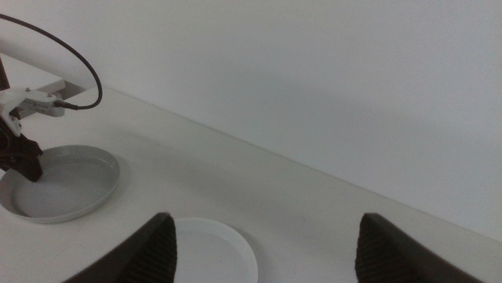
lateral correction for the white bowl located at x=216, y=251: Left.
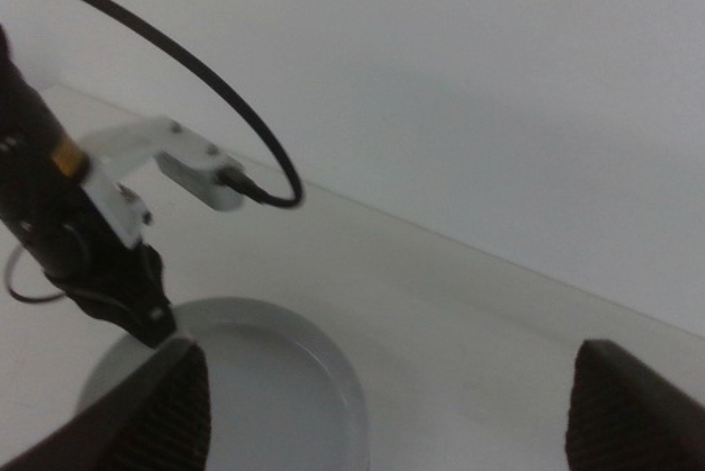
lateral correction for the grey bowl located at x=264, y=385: Left.
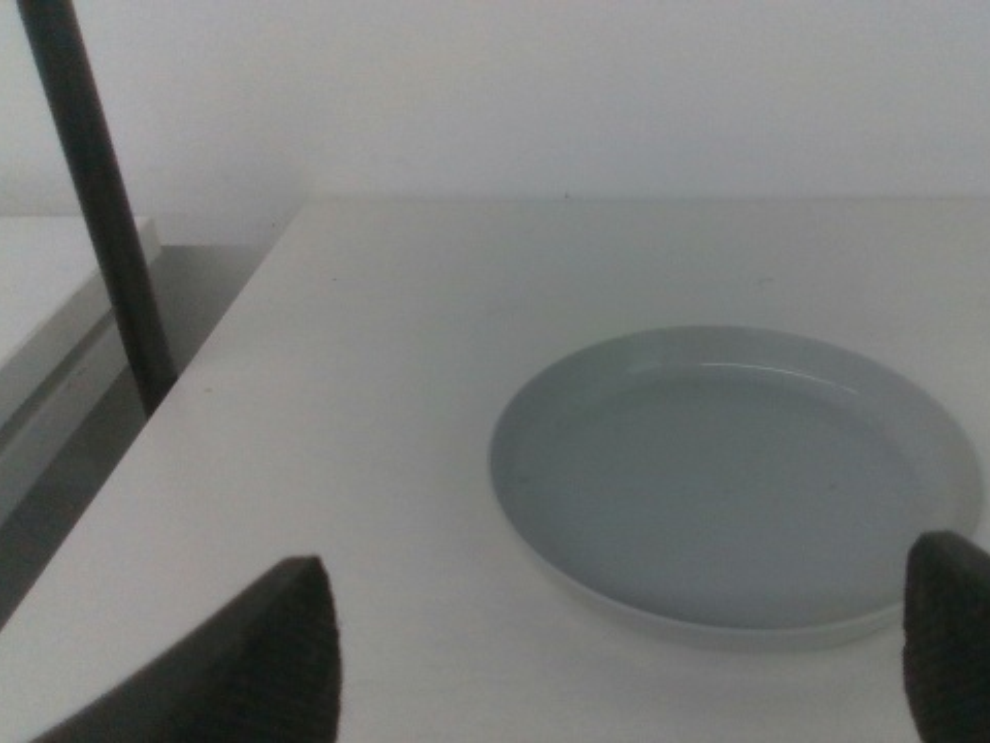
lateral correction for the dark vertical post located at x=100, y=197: Left.
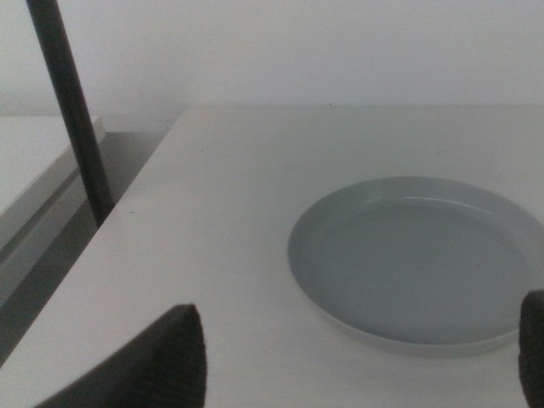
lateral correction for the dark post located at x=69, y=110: Left.
